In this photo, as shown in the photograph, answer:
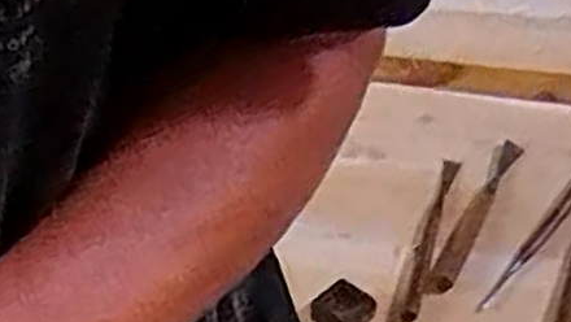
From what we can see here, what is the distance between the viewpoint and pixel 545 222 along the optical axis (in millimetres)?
1061

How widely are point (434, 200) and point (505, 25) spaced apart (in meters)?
0.429

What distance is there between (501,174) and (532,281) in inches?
6.69

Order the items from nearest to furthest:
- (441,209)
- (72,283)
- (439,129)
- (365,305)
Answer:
(72,283)
(365,305)
(441,209)
(439,129)

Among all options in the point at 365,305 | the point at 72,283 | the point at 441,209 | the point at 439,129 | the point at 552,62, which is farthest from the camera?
the point at 552,62

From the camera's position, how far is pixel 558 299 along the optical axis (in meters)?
0.961

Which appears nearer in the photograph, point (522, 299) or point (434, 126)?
point (522, 299)

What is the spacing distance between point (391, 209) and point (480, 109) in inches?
8.85

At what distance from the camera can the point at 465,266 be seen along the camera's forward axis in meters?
1.002

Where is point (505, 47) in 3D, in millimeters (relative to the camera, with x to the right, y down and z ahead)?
(315, -163, 1376)

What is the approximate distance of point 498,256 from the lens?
1.016 metres

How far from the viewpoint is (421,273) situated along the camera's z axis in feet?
3.276

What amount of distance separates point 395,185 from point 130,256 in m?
0.816

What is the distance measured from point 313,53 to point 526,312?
0.670 m

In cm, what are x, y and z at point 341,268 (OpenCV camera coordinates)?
(5.8, 11.0, 99.1)

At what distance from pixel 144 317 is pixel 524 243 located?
78.3 centimetres

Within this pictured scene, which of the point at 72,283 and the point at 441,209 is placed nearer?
the point at 72,283

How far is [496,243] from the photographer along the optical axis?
1.032 metres

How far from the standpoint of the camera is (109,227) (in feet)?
1.029

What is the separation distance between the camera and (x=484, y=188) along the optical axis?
1096 millimetres

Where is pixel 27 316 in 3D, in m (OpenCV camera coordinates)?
(-0.075, 0.045, 0.284)

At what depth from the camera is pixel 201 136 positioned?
1.114 feet
